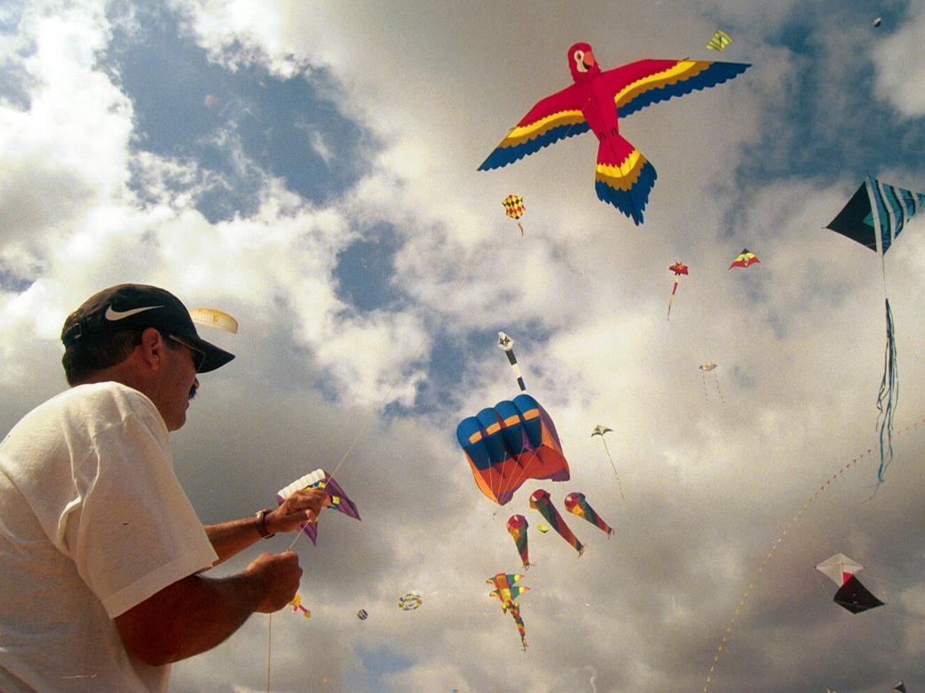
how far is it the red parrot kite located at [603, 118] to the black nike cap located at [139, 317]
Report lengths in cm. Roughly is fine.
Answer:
A straight line from the red parrot kite located at [603, 118] to the black nike cap located at [139, 317] would be 372 cm long.
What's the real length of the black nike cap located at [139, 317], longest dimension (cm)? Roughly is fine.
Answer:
The overall length of the black nike cap located at [139, 317] works out to 29 cm.
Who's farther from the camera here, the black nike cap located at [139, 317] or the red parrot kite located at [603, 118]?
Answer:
Comparing the black nike cap located at [139, 317] with the red parrot kite located at [603, 118], the object at greater depth is the red parrot kite.
